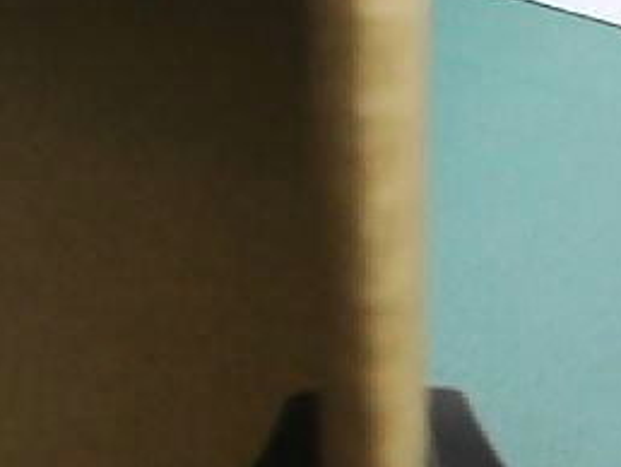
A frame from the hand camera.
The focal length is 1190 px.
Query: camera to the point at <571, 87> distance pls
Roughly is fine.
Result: Relative to the camera, the point at <571, 87> sits at a depth of 59 cm.
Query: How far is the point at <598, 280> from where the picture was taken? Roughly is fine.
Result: From where the picture was taken, the point at <598, 280> is about 53 cm away.
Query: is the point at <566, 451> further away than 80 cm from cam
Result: no
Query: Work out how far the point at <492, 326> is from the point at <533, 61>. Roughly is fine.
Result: The actual distance between the point at <492, 326> and the point at <533, 61> is close to 16 cm.
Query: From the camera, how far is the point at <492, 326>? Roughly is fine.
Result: The distance from the camera to the point at <492, 326> is 51 cm.
